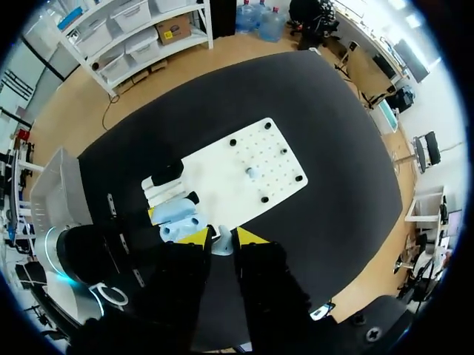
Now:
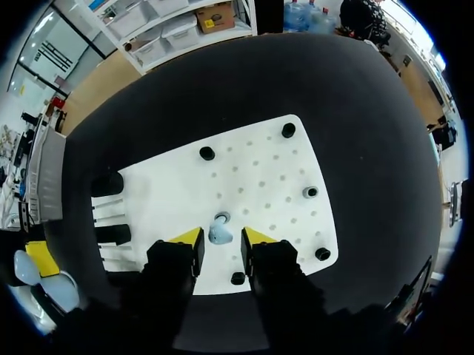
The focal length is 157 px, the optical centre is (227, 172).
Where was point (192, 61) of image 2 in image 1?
[199, 87]
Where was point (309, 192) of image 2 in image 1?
[283, 151]
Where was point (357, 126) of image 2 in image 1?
[302, 116]
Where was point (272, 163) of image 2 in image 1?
[263, 142]
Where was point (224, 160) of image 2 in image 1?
[241, 145]
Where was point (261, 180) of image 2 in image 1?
[261, 151]
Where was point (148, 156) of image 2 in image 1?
[192, 151]
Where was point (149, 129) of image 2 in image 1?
[186, 135]
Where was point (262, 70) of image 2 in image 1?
[246, 93]
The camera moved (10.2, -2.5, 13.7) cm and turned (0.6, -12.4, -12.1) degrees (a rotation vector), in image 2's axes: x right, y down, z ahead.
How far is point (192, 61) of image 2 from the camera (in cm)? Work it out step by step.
Match in image 1: (199, 87)
Lens distortion: too large to triangulate
Depth ~ 19.7 cm
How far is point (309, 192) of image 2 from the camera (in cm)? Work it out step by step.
Match in image 1: (283, 151)
Lens distortion: too large to triangulate
Depth ~ 12.1 cm
